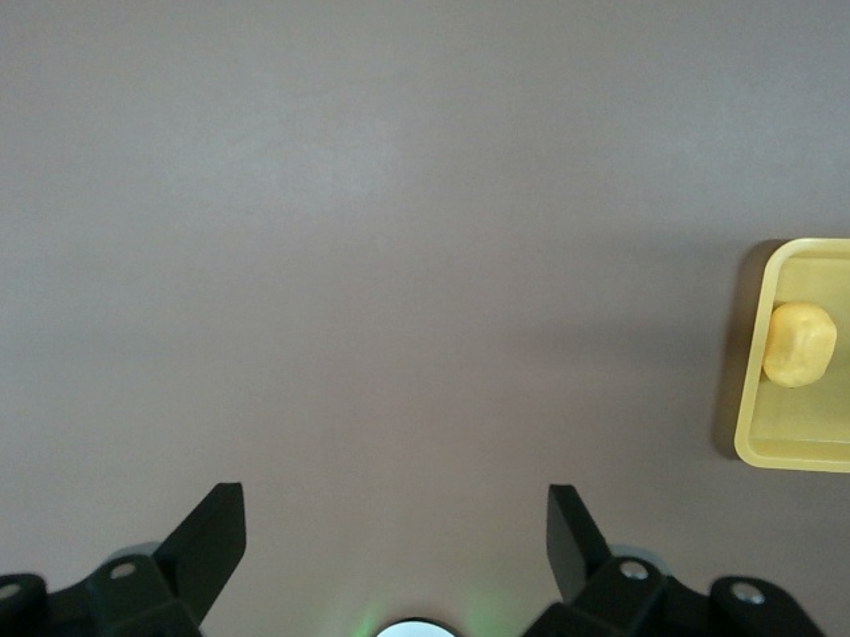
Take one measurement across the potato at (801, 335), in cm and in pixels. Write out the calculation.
Real size ≈ 9.1 cm
Endpoints: (792, 387), (808, 303)
Size in pixels = √((808 - 792)² + (387 - 303)²) = 86 px
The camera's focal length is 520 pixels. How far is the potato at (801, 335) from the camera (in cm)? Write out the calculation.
Depth = focal length · real size / size in pixels = 520 · 9.1 / 86 = 55.0 cm
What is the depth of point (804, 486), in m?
0.610
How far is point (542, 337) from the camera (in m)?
0.601
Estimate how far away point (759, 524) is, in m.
0.626
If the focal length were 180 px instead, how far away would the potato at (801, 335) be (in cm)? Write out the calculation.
Depth = focal length · real size / size in pixels = 180 · 9.1 / 86 = 19.0 cm
